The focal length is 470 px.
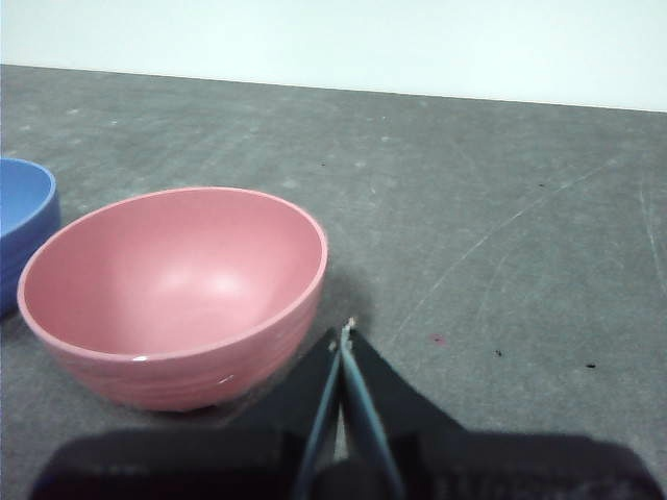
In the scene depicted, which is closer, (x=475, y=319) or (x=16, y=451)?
(x=16, y=451)

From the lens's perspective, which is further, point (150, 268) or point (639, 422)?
point (150, 268)

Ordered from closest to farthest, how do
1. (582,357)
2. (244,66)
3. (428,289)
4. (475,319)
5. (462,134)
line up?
(582,357)
(475,319)
(428,289)
(462,134)
(244,66)

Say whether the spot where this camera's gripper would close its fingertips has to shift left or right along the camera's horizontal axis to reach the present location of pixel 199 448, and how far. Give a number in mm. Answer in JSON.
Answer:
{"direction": "left", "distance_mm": 16}

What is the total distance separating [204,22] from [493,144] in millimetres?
492

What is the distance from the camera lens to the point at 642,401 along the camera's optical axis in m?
0.261

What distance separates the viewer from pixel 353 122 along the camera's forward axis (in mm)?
629

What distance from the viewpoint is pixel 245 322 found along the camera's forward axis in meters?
0.297

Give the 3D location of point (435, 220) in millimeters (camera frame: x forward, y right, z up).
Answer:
(419, 83, 25)

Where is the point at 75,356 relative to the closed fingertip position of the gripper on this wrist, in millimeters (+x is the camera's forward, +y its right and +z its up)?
(56, -107, -18)

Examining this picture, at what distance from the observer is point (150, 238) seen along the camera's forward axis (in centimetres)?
30.1

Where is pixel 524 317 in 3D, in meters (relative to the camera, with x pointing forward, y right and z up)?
(0.316, 0.122, -0.046)

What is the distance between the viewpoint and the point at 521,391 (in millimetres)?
266

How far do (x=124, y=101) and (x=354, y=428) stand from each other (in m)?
0.701

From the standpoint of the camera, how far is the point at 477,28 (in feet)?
2.218

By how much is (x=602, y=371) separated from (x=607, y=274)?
104 mm

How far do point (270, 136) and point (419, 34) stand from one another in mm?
294

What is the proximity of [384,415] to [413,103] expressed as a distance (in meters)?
0.671

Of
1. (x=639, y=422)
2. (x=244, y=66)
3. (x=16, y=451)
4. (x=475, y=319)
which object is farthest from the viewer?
(x=244, y=66)

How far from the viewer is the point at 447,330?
1.000 ft

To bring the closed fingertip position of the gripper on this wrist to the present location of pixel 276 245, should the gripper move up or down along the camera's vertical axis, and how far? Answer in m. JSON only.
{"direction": "up", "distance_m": 0.028}

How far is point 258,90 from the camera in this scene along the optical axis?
74.3 cm

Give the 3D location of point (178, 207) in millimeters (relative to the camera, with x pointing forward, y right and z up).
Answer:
(305, -106, 26)

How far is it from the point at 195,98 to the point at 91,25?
0.843 feet

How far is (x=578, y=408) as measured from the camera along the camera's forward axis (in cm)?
25.7

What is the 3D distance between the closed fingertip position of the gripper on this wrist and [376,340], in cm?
16.8

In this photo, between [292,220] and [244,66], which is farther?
[244,66]
